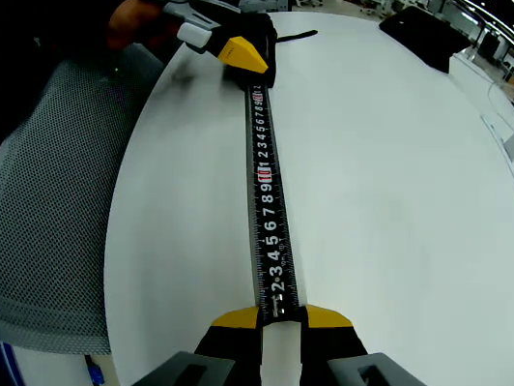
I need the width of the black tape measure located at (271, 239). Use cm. 2
